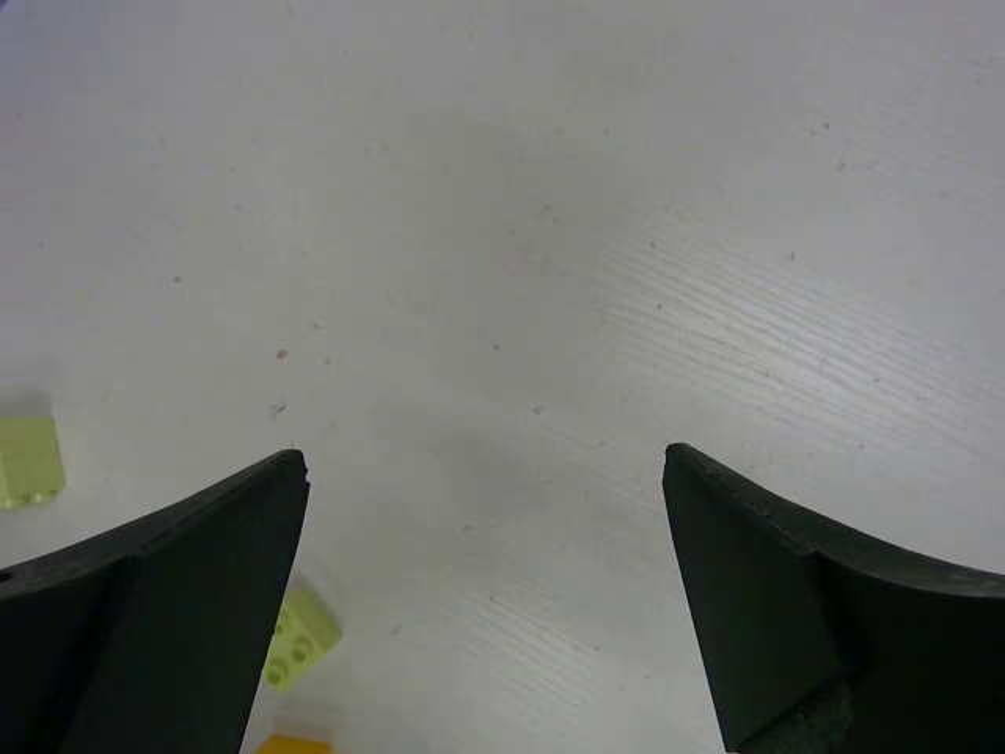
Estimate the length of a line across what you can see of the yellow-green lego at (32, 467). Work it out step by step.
Physical size ≈ 4.3 cm
Opposite edges: (32, 418), (32, 503)
Size in pixels = 503 - 418 = 85 px
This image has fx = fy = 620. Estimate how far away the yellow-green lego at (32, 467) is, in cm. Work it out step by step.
Depth = focal length × physical size / size in pixels = 620 × 4.3 / 85 = 31.4 cm
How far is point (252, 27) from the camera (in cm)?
31.3
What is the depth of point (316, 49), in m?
0.31
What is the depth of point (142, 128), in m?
0.32
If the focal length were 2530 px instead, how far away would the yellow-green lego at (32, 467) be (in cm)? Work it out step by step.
Depth = focal length × physical size / size in pixels = 2530 × 4.3 / 85 = 128.0 cm
